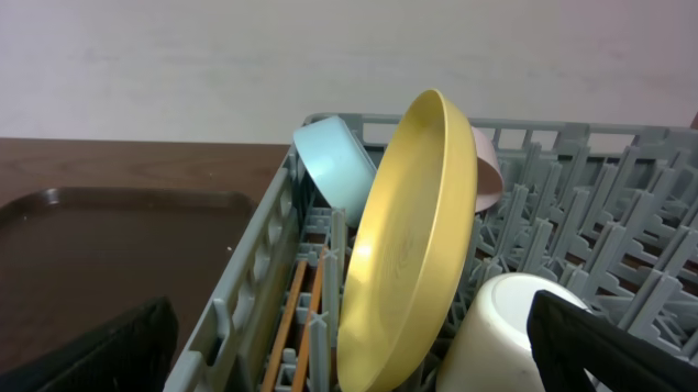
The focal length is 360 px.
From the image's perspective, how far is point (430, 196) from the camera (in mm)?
238

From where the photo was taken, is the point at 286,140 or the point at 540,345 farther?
the point at 286,140

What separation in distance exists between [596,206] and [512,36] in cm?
28.3

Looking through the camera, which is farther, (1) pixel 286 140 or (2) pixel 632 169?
(1) pixel 286 140

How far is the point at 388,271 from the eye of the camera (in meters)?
0.268

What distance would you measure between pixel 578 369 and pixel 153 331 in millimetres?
98

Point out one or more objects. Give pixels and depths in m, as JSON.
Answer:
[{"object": "chopsticks", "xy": [285, 327], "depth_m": 0.268}]

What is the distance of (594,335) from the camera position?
71mm

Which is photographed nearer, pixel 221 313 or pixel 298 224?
pixel 221 313

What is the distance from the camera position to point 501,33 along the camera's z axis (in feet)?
1.749

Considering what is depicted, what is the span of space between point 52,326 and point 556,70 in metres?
0.702

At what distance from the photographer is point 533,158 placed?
0.460 metres

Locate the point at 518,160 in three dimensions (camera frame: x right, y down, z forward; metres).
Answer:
(0.221, -0.046, 0.467)

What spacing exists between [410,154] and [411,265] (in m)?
0.089

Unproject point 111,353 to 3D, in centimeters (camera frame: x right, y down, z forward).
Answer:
(-4.8, 3.2, 7.1)

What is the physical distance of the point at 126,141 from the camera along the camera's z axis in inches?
24.44

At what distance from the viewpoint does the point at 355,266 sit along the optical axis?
0.298 metres

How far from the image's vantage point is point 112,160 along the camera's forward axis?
553 mm
